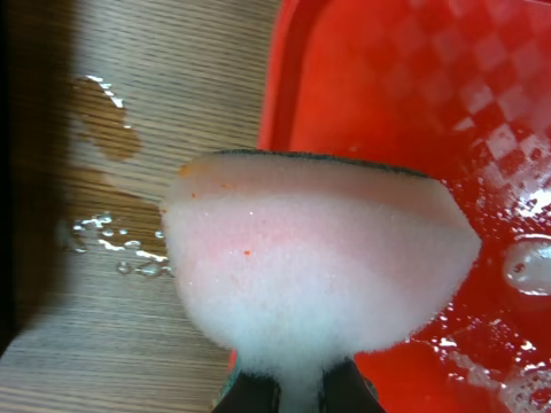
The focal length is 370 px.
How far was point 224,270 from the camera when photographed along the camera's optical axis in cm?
7.3

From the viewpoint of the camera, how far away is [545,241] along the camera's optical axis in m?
0.174

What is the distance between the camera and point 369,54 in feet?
0.486

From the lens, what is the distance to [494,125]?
6.15 inches

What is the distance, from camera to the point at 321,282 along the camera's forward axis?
0.229 ft

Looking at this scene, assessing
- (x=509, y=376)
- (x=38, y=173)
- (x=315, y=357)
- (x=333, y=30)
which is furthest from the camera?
(x=509, y=376)

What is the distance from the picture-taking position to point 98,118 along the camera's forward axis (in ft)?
0.527

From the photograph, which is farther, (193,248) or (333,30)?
(333,30)

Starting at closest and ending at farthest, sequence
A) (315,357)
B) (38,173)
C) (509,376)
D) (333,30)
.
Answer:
(315,357), (333,30), (38,173), (509,376)

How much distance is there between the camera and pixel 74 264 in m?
0.183

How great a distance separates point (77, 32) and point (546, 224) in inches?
8.81

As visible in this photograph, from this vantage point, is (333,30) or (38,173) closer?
(333,30)

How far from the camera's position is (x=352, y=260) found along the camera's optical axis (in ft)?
0.228

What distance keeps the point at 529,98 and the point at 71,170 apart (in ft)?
0.659

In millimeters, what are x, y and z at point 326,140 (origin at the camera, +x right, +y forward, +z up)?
(22, 160, 28)

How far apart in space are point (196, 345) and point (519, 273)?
0.171 m

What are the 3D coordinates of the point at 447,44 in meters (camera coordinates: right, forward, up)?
(0.070, 0.146, 0.066)

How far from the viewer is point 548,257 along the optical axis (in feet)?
0.579

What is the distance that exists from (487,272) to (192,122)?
159 mm

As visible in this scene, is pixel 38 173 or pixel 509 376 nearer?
pixel 38 173

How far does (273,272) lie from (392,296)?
0.024m

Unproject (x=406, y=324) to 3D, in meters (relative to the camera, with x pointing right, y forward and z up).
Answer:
(0.027, 0.074, -0.024)

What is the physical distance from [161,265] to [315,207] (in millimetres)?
132
